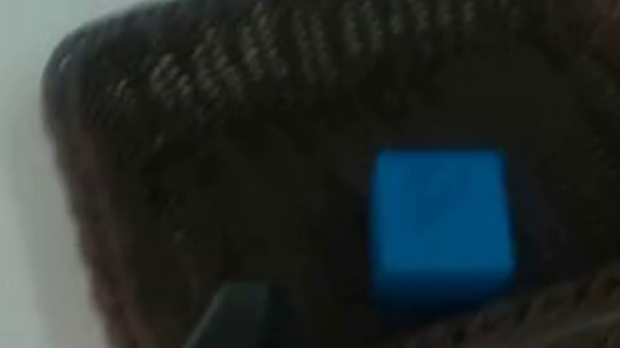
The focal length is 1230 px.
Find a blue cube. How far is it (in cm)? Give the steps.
Position in the image: (441, 214)
Edges: (442, 151), (442, 306)
Apparent size = 306 − 151 = 155 px
Physical size ≈ 5.9 cm
Depth = focal length × physical size ÷ apparent size = 1230 × 5.9 ÷ 155 = 46.8 cm
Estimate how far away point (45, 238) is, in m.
0.540
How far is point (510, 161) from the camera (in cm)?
54.4
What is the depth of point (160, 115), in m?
0.548
